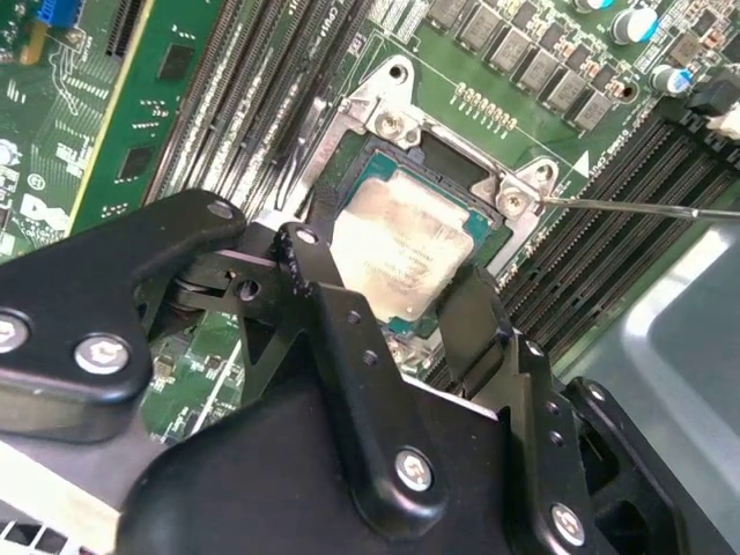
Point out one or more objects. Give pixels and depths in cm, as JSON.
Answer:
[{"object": "locking lever", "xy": [624, 207], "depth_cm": 11.8}]

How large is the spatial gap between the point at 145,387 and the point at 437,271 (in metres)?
0.109

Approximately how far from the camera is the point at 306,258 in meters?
0.104

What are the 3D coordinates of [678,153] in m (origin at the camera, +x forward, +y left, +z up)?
(0.141, -0.096, 0.038)

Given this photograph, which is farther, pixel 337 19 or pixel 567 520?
pixel 337 19

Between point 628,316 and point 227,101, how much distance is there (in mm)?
159

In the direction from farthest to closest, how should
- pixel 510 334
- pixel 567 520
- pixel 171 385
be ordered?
pixel 171 385 → pixel 510 334 → pixel 567 520

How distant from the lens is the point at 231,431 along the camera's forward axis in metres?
0.062

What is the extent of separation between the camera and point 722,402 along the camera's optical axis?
5.18 inches

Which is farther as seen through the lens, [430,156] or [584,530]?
[430,156]

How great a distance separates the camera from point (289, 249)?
0.348ft

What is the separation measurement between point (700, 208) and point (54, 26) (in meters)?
0.205

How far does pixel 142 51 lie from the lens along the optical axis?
4.01 inches

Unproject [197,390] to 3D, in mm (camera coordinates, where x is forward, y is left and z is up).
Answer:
(188, 70, -47)

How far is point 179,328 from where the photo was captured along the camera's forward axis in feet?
0.313

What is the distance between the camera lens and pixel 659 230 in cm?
15.6

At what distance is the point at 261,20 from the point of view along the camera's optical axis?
12.4 cm

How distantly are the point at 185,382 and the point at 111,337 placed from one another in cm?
13.6
